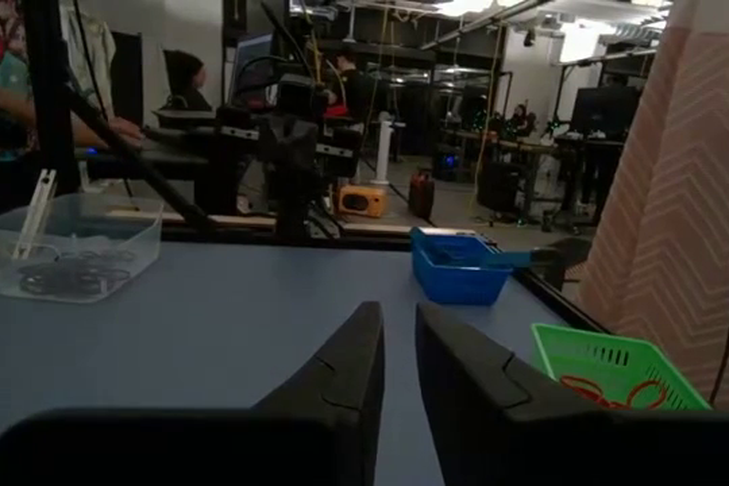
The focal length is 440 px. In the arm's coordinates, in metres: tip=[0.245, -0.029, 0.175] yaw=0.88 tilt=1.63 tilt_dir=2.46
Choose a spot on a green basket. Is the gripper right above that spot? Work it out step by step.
Green basket: pixel (618, 362)
Going straight down, the gripper lands: below the picture
Offset right in the picture ≈ 0.247 m
Offset up in the picture ≈ 0.263 m
Picture right, in the arm's axes = (cos(yaw), sin(yaw)) = (cos(0.88), sin(0.88)) = (0.637, 0.771)
Picture up, in the arm's axes = (-sin(yaw), cos(yaw)) = (-0.771, 0.637)
Move = offset right × picture right + offset up × picture up = 0.247 × (0.637, 0.771) + 0.263 × (-0.771, 0.637) = (-0.045, 0.358) m
Target = tip + move = (0.245, -0.029) + (-0.045, 0.358) = (0.200, 0.329) m
Distance to move = √((-0.045)² + 0.358²) = 0.361 m
Lined up (within 0.02 m)? 0.361 ≥ 0.02, so no
